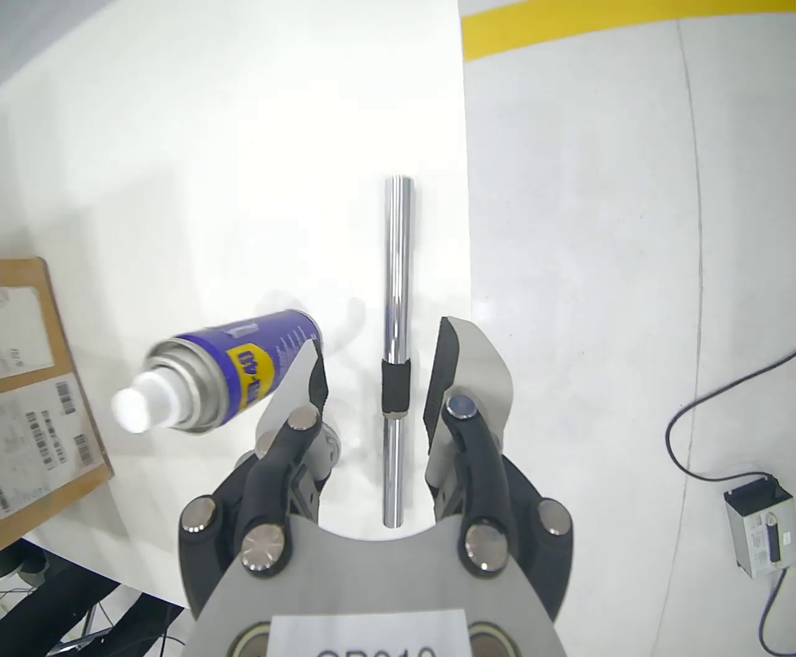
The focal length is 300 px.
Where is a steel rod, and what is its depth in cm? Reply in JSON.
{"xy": [396, 300], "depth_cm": 17.1}
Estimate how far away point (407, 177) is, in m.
0.165
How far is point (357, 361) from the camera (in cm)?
19.9
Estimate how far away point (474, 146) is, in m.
0.672
